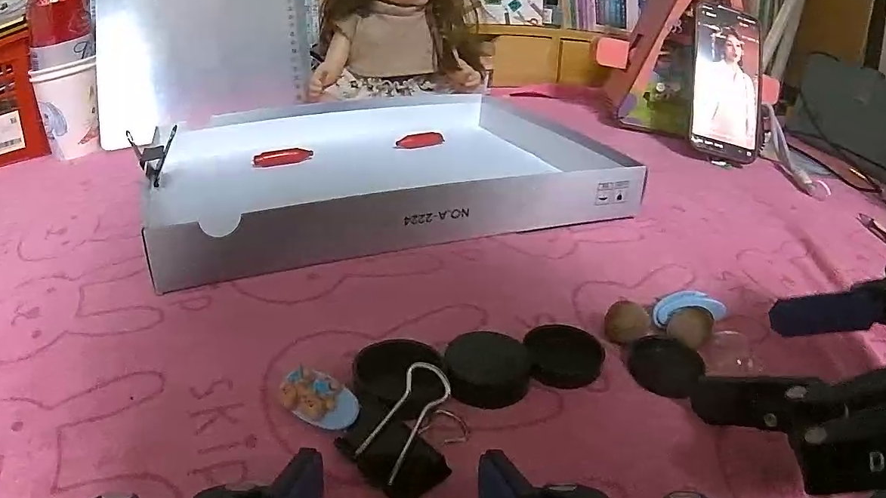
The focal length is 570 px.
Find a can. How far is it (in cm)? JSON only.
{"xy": [60, 19], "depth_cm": 39.5}
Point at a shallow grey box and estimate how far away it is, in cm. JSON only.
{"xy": [407, 219], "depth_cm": 29.0}
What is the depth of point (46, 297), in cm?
25.8
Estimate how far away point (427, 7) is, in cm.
53.2
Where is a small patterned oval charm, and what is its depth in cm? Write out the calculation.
Pixel: (317, 396)
Edge pixels: (304, 421), (333, 377)
Size in pixels = sqrt((333 - 304)^2 + (421 - 377)^2) = 53 px
Real size: about 1.8 cm
Distance from the camera = focal length * real size / size in pixels = 570 * 1.8 / 53 = 19.4 cm
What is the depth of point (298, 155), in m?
0.413
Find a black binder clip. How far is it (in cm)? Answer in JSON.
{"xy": [396, 456], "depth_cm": 17.0}
